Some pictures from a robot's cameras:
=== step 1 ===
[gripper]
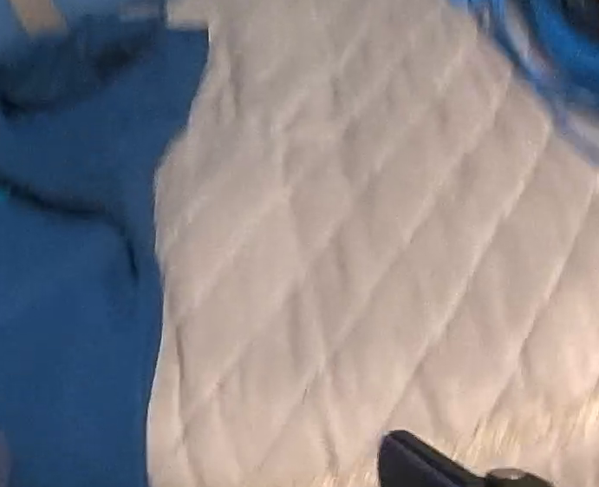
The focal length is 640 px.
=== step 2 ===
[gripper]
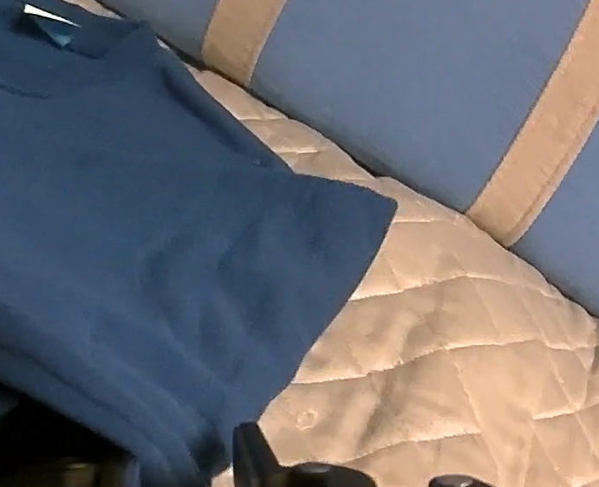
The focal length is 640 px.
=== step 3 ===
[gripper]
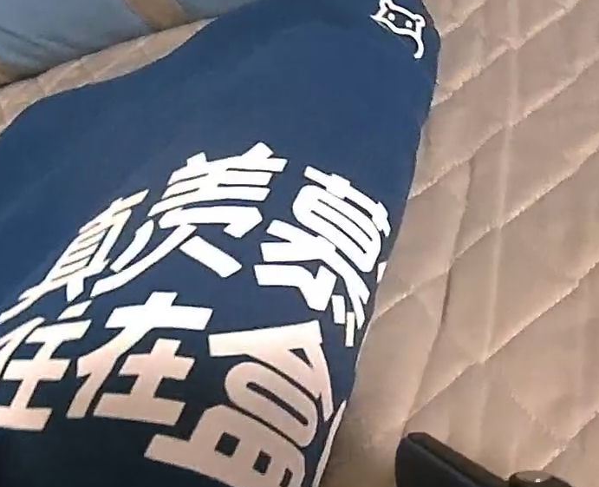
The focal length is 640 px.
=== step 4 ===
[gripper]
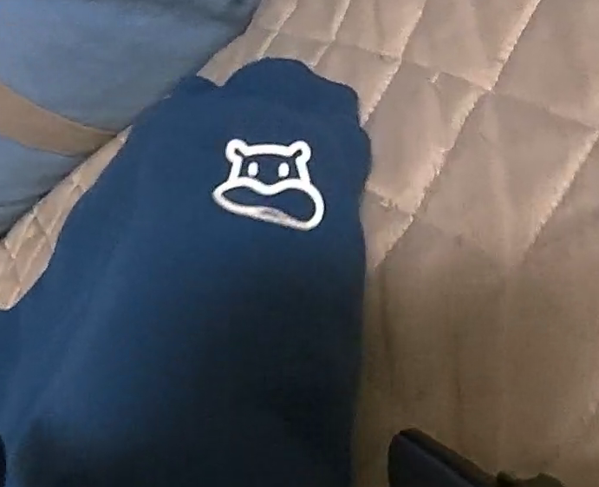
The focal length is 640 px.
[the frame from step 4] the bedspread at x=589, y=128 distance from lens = 15.3 centimeters
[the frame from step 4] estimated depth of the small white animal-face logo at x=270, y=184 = 17.6 centimeters
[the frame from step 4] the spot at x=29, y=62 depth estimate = 32.1 centimeters
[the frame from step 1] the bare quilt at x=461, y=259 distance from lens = 37.3 centimeters
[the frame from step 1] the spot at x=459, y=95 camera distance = 46.2 centimeters
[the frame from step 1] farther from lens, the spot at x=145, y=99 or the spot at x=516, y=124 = the spot at x=145, y=99
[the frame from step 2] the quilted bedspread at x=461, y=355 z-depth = 32.6 centimeters
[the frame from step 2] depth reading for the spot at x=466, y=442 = 28.6 centimeters
